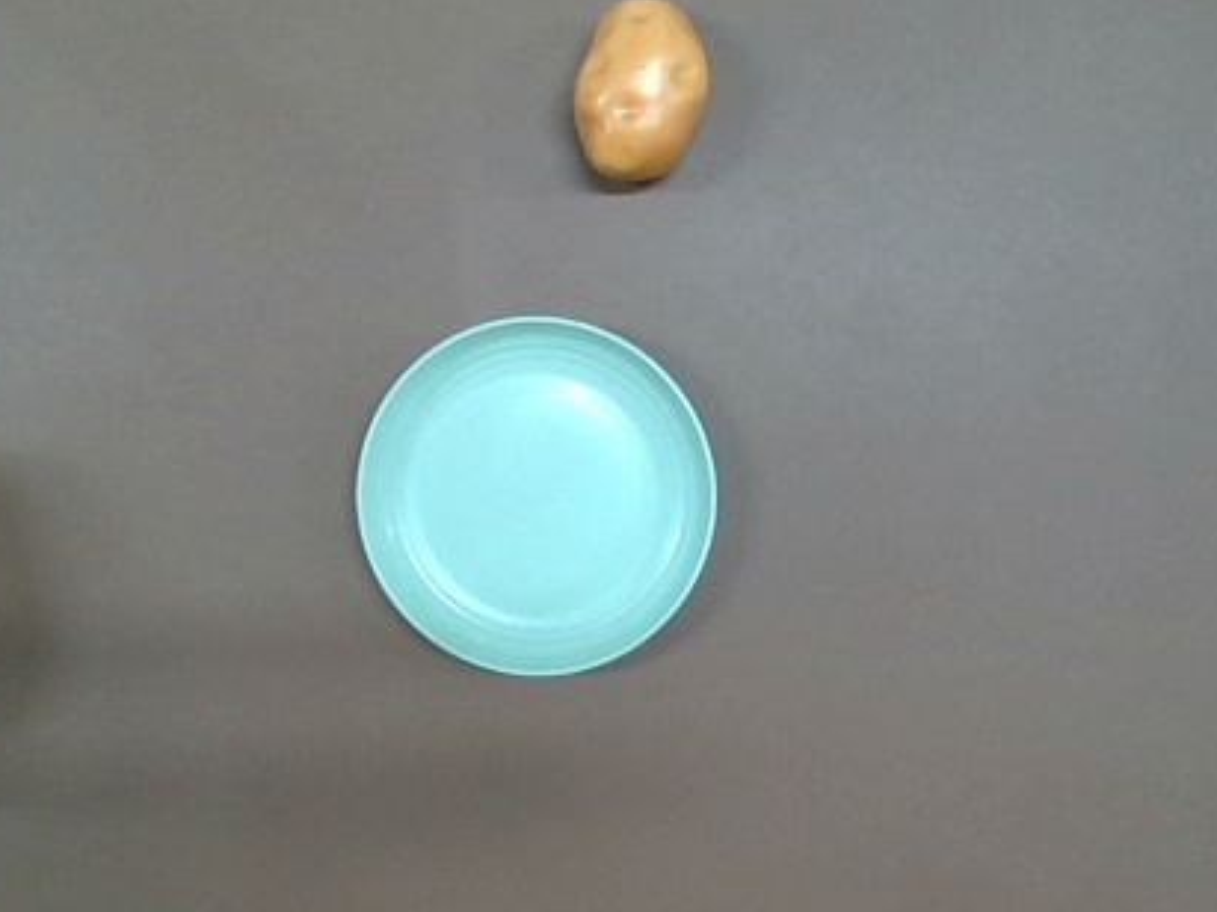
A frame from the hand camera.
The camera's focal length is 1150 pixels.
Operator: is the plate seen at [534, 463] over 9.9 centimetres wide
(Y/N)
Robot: Y.
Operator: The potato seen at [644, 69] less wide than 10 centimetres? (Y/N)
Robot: Y.
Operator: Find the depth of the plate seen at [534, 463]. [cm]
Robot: 64.2 centimetres.
